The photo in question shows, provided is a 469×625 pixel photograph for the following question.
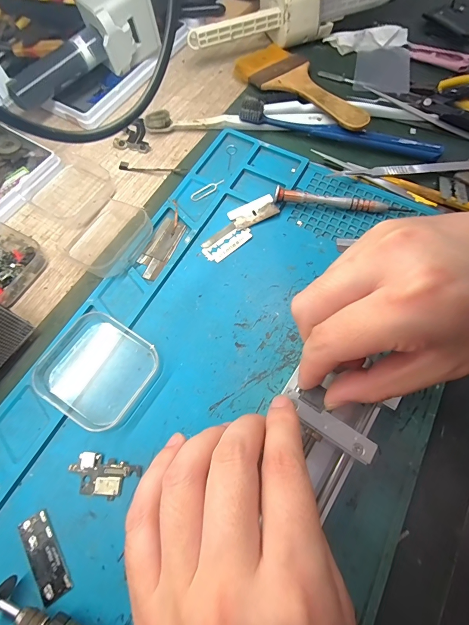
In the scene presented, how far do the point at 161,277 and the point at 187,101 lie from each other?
0.701 ft

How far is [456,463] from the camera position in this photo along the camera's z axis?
0.634 feet

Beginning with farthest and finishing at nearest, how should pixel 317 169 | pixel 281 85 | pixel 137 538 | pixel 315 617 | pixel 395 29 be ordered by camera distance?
pixel 395 29, pixel 281 85, pixel 317 169, pixel 137 538, pixel 315 617

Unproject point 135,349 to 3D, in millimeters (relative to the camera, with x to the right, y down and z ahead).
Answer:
(-69, 26, 216)

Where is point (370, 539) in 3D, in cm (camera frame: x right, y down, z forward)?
(7.7, 13.0, 17.7)

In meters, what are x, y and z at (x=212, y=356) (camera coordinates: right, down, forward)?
(-0.015, 0.031, 0.217)

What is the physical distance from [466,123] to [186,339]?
324 mm

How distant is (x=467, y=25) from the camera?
1.121 ft

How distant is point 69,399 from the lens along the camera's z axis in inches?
7.85

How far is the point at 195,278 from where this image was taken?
0.240m

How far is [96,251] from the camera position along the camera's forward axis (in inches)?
9.97

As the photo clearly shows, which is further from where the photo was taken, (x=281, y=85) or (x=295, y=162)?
(x=281, y=85)

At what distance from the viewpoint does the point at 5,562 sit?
6.75 inches

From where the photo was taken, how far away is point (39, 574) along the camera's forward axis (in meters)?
0.169

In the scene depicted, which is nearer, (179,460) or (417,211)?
(179,460)

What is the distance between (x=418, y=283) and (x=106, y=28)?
0.341m

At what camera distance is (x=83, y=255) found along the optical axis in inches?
9.83

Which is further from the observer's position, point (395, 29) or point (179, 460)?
point (395, 29)

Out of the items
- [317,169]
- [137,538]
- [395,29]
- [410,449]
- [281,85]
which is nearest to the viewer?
[137,538]

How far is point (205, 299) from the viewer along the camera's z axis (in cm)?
23.3

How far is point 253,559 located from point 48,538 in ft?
0.455

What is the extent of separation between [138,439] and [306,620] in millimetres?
134

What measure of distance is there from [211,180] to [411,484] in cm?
26.9
